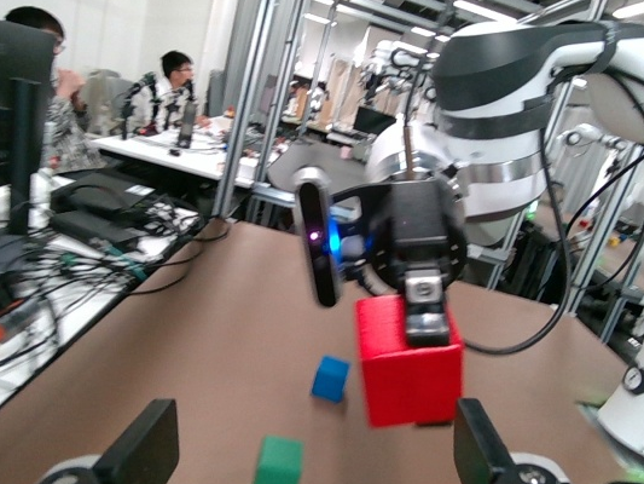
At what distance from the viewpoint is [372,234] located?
39.1 cm

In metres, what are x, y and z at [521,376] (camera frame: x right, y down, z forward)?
(0.445, 0.300, 1.024)

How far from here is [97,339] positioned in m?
0.767

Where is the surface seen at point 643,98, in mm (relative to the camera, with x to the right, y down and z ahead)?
(343, -153, 475)

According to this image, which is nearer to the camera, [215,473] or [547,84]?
[547,84]

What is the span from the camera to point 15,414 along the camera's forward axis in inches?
23.03

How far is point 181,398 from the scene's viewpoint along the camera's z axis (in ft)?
2.251

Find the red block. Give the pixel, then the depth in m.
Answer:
(410, 367), 0.323 m

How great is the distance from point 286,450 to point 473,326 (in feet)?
2.604

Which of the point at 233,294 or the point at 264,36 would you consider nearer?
the point at 233,294

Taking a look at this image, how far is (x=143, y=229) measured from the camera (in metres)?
1.227

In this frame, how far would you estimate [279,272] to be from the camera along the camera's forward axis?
123.1cm

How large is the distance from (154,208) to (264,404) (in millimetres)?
815

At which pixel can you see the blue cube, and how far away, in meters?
(332, 379), 0.761 meters

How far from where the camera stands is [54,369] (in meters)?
0.676

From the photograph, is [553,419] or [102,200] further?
[102,200]

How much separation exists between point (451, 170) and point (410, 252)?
0.139m

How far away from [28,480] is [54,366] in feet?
0.668

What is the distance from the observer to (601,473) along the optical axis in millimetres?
766
